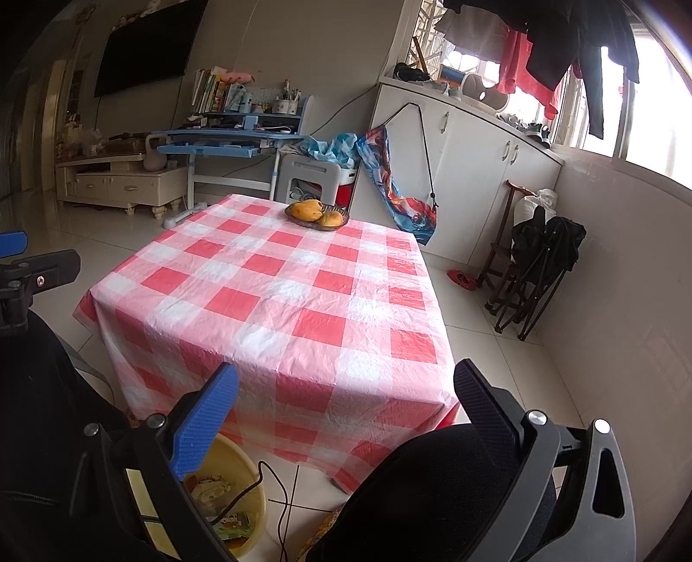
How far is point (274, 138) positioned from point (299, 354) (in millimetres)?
1072

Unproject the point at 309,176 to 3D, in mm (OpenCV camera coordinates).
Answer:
(-191, -594, 1283)

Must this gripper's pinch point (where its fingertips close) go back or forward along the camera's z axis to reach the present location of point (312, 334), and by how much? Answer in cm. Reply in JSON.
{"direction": "forward", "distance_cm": 16.4}

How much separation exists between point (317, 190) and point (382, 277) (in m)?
1.04

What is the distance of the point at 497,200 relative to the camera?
1.30 meters

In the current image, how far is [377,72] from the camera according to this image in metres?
1.15

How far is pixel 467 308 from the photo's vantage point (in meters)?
1.29

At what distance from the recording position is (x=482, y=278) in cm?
150.0

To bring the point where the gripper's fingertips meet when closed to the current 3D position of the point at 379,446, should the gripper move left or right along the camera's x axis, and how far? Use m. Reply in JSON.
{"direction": "right", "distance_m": 0.042}

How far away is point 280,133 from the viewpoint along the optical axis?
1.12m

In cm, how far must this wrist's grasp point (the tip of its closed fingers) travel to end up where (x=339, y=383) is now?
12.7

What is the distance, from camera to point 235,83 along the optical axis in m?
1.14

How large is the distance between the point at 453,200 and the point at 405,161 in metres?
0.35

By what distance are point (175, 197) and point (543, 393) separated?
2326 millimetres

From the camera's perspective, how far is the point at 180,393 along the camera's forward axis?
0.30 metres

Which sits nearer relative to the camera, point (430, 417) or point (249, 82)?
point (430, 417)

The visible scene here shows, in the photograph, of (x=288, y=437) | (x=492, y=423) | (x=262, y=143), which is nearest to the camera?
(x=492, y=423)

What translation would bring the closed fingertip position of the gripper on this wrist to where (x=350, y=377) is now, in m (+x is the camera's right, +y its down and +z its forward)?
(0.003, 0.048, 0.121)

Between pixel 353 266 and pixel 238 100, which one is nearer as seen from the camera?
pixel 353 266

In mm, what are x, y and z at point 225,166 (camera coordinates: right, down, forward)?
(-799, -821, 1493)

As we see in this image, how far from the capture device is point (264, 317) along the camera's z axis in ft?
0.98

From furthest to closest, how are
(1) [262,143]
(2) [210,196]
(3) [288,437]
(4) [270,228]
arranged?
(2) [210,196] → (1) [262,143] → (4) [270,228] → (3) [288,437]

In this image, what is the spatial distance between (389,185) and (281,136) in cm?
58.6

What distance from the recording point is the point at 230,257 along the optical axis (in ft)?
1.28

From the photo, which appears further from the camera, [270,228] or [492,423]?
[270,228]

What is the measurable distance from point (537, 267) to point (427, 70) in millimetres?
1408

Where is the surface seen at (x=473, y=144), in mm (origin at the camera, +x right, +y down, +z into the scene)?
(683, -783, 1151)
